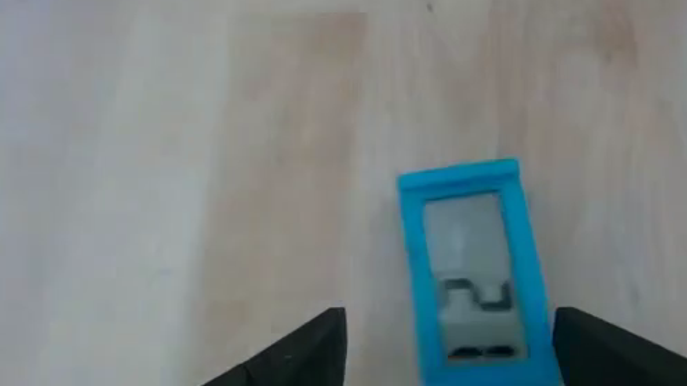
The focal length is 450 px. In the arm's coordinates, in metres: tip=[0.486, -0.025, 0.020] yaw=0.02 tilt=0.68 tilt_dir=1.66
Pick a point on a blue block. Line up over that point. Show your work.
Blue block: at (476, 278)
Spot straight below the gripper: (447, 327)
Gap right in the image ≈ 0.008 m
Gap up in the image ≈ 0.013 m
Image right, in the arm's axes = (cos(yaw), sin(yaw)) = (cos(0.02), sin(0.02)) = (1.000, 0.020)
Image up, in the arm's axes = (-sin(yaw), cos(yaw)) = (-0.020, 1.000)
Move = gap right * image right + gap up * image up = 0.008 * (1.000, 0.020) + 0.013 * (-0.020, 1.000) = (0.008, 0.013) m
New position = tip + move = (0.486, -0.025) + (0.008, 0.013) = (0.494, -0.012) m
Distance to move = sqrt(0.008^2 + 0.013^2) = 0.015 m
Lined up before the move (within 0.02 m)? 0.015 < 0.02, so yes
